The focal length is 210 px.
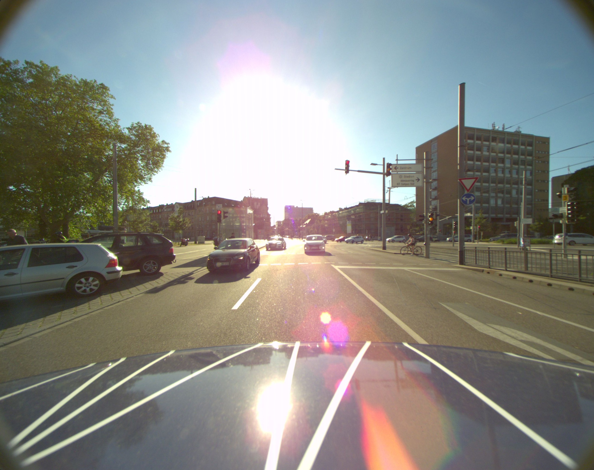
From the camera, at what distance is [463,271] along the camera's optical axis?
9.35 m

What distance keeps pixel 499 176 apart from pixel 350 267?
9729cm

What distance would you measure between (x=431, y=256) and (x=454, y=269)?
6945mm

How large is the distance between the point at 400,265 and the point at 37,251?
12927mm

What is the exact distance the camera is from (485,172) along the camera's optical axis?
7305 centimetres

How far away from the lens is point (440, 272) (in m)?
8.99

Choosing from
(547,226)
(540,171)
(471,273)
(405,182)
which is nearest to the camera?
(471,273)

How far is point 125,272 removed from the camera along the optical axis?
7.72 m

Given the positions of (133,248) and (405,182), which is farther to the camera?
(405,182)

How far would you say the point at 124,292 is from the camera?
638cm

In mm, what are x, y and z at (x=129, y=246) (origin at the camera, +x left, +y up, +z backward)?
(6449, -333, -7969)

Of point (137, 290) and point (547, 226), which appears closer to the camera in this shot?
point (137, 290)

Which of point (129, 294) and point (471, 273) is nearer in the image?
point (129, 294)

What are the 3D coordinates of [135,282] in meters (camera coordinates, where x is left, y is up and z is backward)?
(5.99, -1.67, -7.69)

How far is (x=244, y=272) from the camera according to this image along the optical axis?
8758 mm

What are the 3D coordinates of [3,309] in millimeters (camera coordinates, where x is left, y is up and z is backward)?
(6496, -1587, -4596)

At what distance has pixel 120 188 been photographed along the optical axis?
24802 mm

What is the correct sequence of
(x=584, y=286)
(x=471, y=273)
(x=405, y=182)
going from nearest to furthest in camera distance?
(x=584, y=286), (x=471, y=273), (x=405, y=182)

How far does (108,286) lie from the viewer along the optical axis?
5.82 metres

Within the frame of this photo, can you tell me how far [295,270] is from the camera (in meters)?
9.42

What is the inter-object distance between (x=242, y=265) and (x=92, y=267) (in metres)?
4.38

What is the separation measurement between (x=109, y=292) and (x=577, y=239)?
5014cm

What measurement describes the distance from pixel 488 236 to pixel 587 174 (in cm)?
2740
